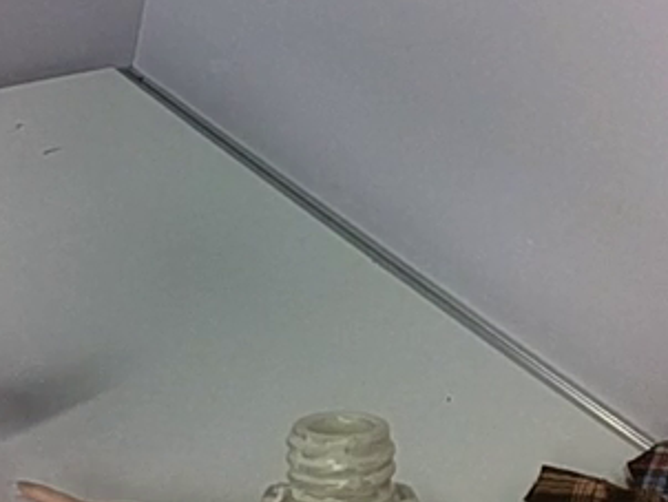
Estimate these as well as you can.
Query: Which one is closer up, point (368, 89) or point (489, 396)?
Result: point (489, 396)
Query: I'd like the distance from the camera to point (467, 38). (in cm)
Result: 70.2 cm
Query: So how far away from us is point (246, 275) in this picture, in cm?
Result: 71.5 cm
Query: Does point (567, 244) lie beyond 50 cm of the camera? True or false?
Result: true
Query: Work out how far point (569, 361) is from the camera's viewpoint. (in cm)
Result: 73.5 cm
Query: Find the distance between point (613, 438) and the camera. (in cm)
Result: 66.2 cm
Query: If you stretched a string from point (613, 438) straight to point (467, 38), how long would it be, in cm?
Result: 40.3 cm
